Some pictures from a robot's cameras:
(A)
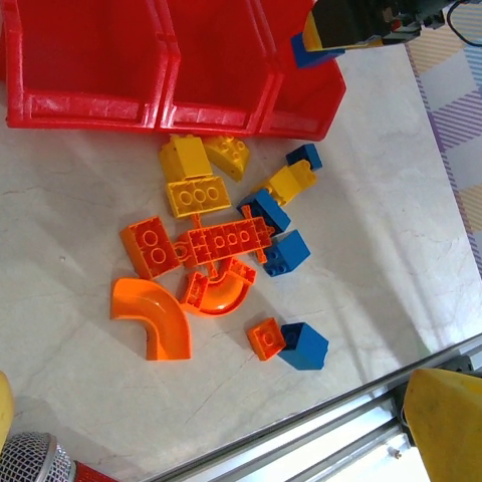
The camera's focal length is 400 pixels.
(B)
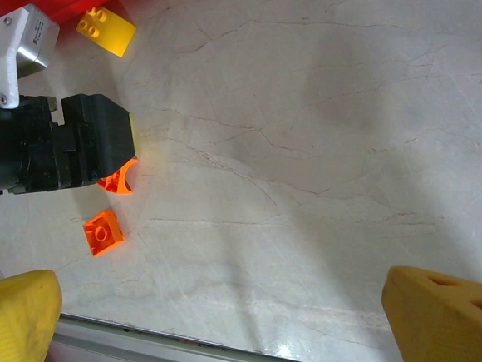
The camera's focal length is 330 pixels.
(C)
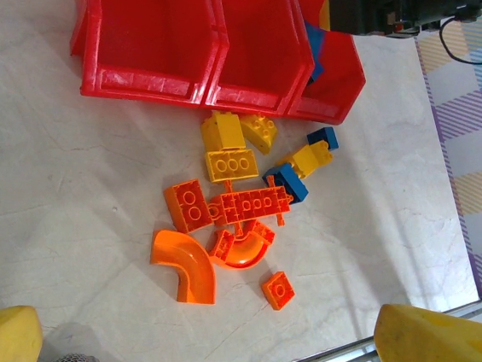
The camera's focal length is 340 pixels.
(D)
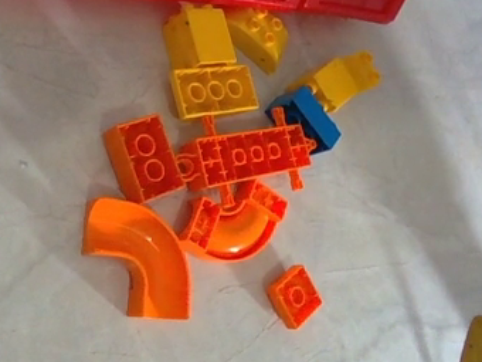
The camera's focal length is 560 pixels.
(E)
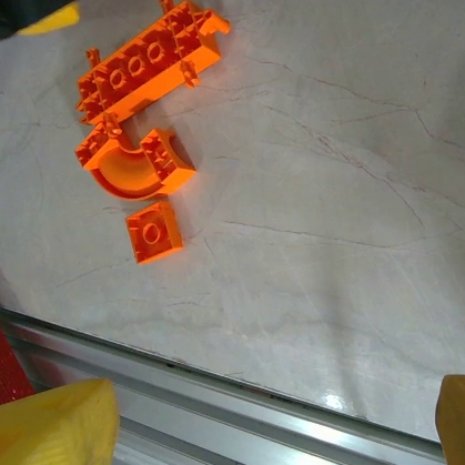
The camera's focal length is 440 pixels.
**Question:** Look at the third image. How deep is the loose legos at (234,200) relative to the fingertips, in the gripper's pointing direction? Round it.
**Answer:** 10 in

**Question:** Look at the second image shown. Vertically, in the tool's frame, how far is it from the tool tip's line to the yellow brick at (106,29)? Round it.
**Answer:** 2 in up

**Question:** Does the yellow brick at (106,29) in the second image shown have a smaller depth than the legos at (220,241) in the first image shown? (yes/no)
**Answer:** Yes

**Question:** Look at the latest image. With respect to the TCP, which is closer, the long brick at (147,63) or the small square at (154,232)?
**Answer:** The small square

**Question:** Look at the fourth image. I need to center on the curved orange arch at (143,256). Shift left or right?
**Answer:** Left

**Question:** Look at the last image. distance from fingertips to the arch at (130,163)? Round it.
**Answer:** 9 in

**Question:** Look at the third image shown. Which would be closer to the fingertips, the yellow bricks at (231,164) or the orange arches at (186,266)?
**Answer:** The orange arches

